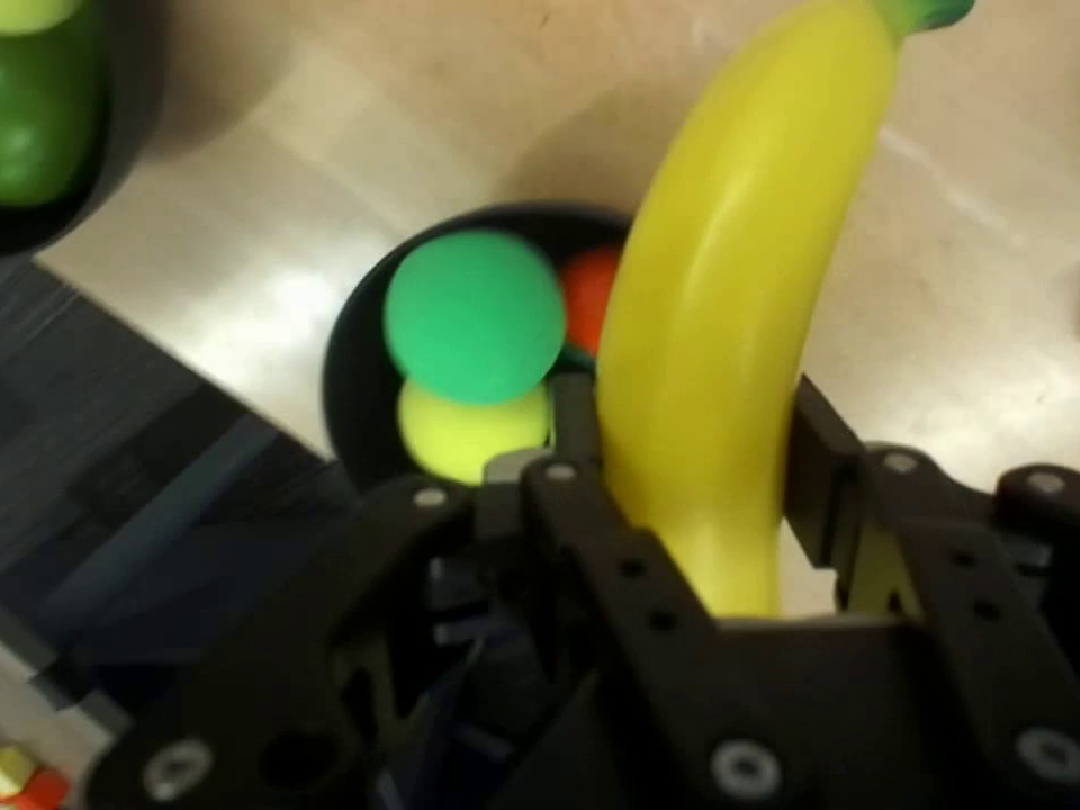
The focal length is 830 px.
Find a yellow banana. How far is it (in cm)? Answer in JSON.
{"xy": [729, 305], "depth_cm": 13.8}
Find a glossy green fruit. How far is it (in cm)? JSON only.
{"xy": [2, 113], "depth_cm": 27.8}
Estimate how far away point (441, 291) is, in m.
0.26
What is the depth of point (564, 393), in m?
0.16
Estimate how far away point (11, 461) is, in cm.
167.6
